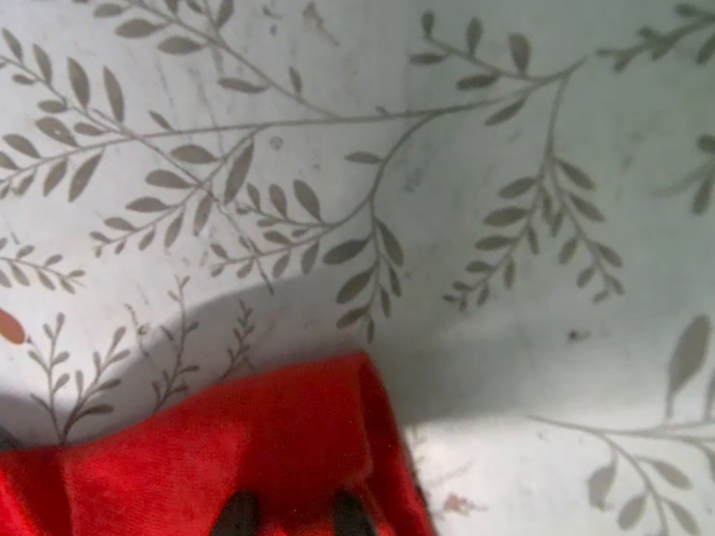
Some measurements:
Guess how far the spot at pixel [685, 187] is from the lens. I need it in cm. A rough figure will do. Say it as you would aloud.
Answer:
nine centimetres
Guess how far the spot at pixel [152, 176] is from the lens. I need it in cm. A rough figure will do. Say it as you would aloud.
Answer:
ten centimetres
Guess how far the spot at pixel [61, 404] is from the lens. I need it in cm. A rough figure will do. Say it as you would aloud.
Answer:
twelve centimetres
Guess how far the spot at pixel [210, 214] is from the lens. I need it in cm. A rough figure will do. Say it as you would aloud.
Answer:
ten centimetres
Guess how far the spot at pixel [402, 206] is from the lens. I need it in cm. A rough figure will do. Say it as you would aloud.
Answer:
ten centimetres
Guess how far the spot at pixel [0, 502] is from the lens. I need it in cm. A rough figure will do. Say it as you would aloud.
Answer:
eleven centimetres
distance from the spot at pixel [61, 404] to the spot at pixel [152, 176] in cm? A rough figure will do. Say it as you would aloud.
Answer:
six centimetres
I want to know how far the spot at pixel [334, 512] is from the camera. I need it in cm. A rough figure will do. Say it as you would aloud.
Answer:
nine centimetres
